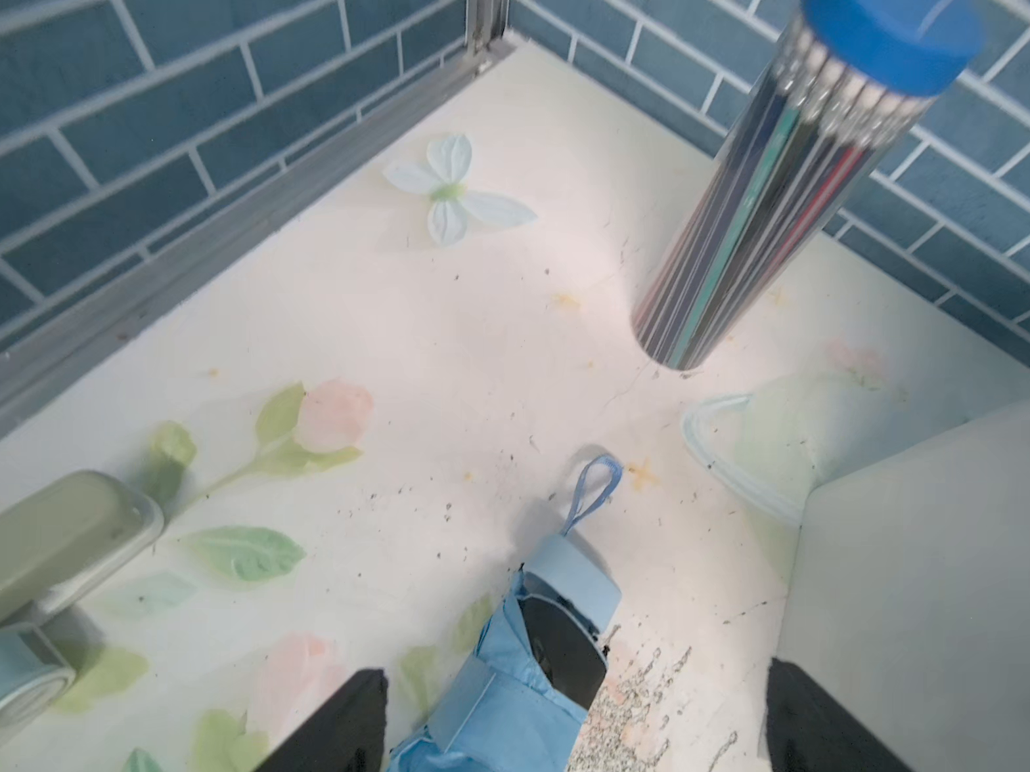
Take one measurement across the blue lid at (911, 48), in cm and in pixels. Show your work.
Actual size ≈ 5.3 cm
Edge pixels: (829, 48), (980, 48)
Apparent size = 980 - 829 = 151 px
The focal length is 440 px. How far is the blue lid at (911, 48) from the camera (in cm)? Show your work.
Distance from the camera = focal length * actual size / apparent size = 440 * 5.3 / 151 = 15.4 cm
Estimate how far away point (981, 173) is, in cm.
37.4
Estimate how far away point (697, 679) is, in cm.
25.2
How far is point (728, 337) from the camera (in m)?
0.36
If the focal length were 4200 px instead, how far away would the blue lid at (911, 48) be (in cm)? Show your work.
Distance from the camera = focal length * actual size / apparent size = 4200 * 5.3 / 151 = 147.4 cm
